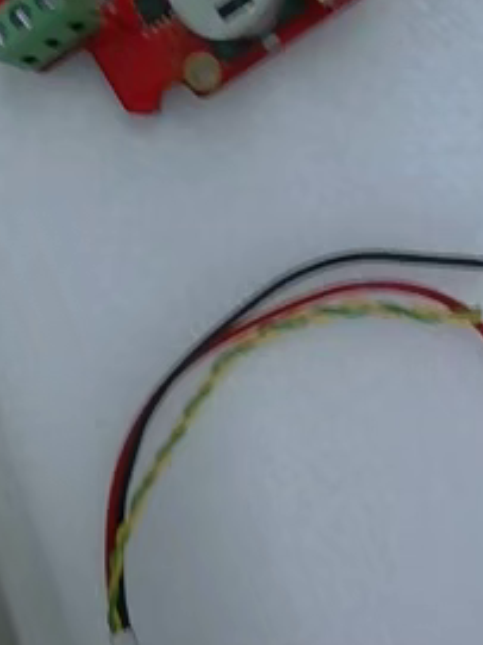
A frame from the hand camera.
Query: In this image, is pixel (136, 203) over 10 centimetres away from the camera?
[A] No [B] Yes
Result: B
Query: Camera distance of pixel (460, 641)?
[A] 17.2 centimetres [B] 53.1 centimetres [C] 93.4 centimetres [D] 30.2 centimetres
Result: A
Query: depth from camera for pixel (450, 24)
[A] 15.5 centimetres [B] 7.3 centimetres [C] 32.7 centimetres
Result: A
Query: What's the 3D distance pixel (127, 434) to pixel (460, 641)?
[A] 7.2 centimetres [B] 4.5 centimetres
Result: A
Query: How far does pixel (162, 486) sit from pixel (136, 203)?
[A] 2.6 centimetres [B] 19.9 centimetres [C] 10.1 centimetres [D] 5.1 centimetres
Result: D
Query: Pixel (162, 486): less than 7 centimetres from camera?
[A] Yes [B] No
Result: B
